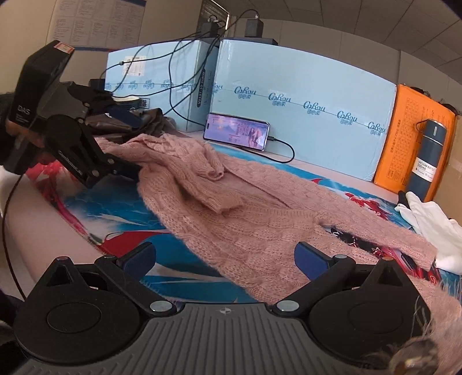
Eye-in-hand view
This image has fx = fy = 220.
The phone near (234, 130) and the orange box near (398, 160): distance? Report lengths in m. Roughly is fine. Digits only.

0.44

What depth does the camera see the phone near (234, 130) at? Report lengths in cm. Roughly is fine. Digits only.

52

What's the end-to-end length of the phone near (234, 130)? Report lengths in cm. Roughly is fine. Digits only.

16

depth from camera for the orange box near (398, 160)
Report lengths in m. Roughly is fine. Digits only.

0.42

